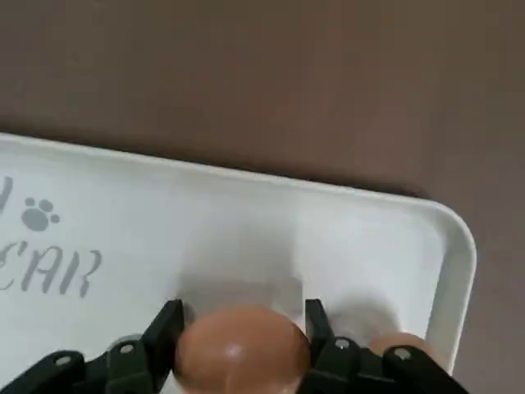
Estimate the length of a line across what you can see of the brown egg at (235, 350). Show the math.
Real span: about 5.2 cm
Opposite edges: (176, 350), (308, 350)
Span in pixels = 308 - 176 = 132 px
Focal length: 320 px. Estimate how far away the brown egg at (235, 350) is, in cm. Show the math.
Distance from the camera = focal length * real span / span in pixels = 320 * 5.2 / 132 = 12.6 cm
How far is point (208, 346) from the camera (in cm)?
12.0
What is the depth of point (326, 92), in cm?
15.3
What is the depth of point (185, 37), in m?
0.143
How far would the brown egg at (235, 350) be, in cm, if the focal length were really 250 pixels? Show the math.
Distance from the camera = focal length * real span / span in pixels = 250 * 5.2 / 132 = 9.8 cm
